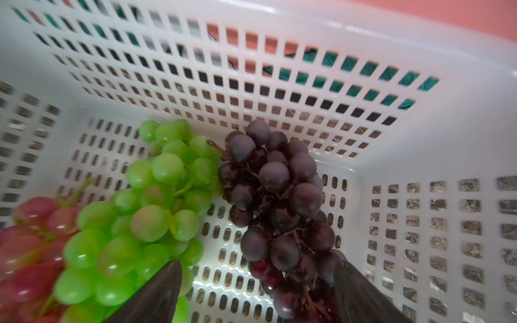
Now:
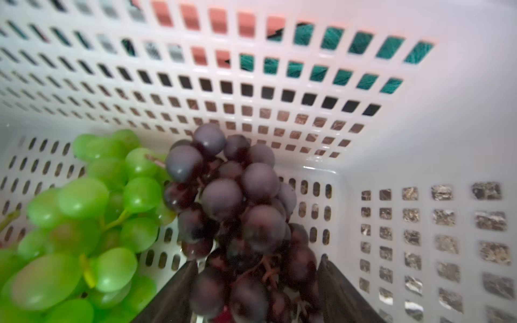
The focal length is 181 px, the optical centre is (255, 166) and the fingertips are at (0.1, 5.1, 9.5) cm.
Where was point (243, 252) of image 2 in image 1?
[285, 218]
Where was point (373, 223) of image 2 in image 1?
[381, 211]
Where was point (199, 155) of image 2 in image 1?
[254, 143]
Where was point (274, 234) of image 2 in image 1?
[314, 205]
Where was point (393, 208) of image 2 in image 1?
[399, 199]
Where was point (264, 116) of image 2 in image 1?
[302, 118]
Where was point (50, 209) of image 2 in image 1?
[142, 174]
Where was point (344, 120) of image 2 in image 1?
[366, 127]
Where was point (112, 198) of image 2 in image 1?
[182, 172]
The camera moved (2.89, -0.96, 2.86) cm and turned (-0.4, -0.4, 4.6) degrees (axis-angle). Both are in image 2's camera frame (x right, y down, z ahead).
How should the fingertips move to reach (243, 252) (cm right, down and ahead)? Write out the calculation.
In image 1: (285, 218)
Lens distortion: small
With the camera's turn undone = (285, 218) rotated by (0.4, 0.4, -4.6) degrees = (290, 214)
Parallax in x = 290 - 243 = 47 px
Pixels from centre = 290 - 255 = 35 px
Depth = (focal length * move right - pixels from centre * move ahead) / parallax = (181 * 2.89 - 35 * 2.86) / 47 = (523.09 - 100.1) / 47 = 422.99 / 47 = 9.0 cm
Right of the camera ≈ -0.6 cm
Down from the camera ≈ 4.0 cm
Offset = (right, down, depth) - fingertips = (-0.6, 4.0, 9.0) - (0.1, 5.1, 9.5) = (-0.7, -1.1, -0.5) cm
Between the fingers? maybe
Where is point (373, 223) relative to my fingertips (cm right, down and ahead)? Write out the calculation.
In image 1: (381, 211)
Lens distortion: small
With the camera's turn undone = (381, 211) rotated by (0.4, 0.4, -4.6) degrees = (386, 200)
Parallax in y = 200 - 223 = -23 px
Pixels from centre = 200 - 166 = 34 px
Depth = (focal length * move down - pixels from centre * move ahead) / parallax = (181 * (-0.96) - 34 * 2.86) / (-23) = (-173.76 - 97.24) / (-23) = -271 / (-23) = 11.8 cm
Right of the camera ≈ 7.6 cm
Down from the camera ≈ 3.5 cm
Offset = (right, down, depth) - fingertips = (7.6, 3.5, 11.8) - (0.1, 5.1, 9.5) = (7.5, -1.6, 2.3) cm
Between the fingers? no
